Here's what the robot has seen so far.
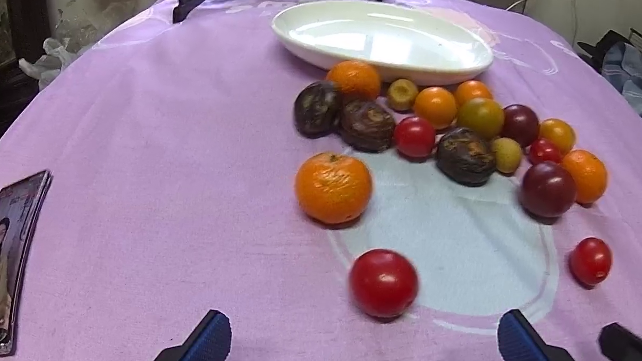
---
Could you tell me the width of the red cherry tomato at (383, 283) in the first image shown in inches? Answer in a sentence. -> To grasp the red cherry tomato at (383, 283) in the first image shown, the gripper must open about 1.2 inches.
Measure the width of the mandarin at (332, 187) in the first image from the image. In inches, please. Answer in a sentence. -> Side to side, the width of the mandarin at (332, 187) in the first image is about 1.6 inches.
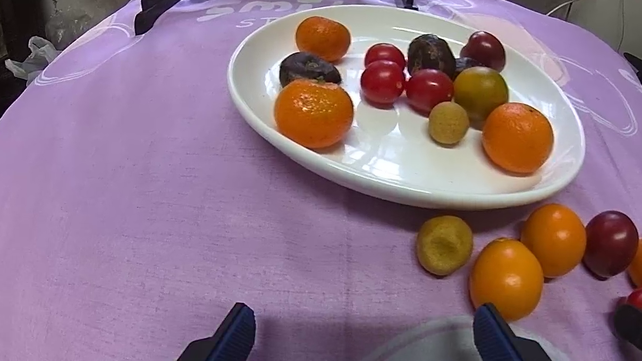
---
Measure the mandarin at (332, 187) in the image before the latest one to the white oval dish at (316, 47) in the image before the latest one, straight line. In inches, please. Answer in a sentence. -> Measured point to point, the mandarin at (332, 187) in the image before the latest one and the white oval dish at (316, 47) in the image before the latest one are 6.2 inches apart.
